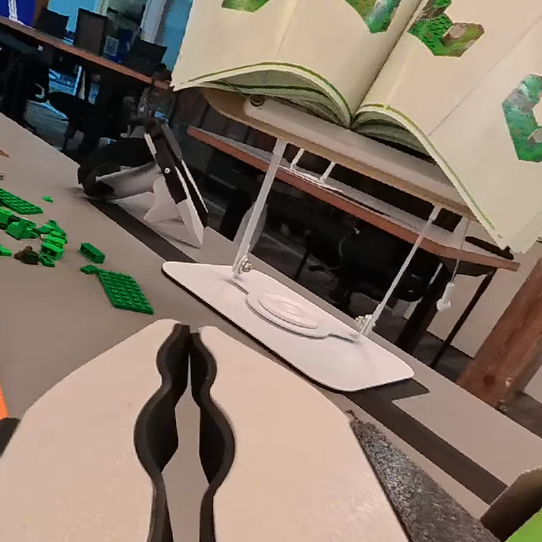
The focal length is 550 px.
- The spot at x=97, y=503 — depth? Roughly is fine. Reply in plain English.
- The camera is separated from the spot at x=97, y=503 by 0.07 m.
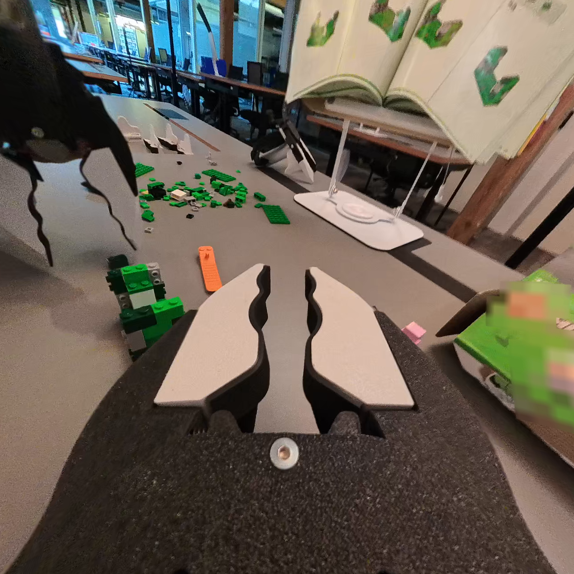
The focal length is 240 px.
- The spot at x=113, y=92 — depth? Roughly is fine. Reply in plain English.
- The camera is separated from the spot at x=113, y=92 by 2.16 m.
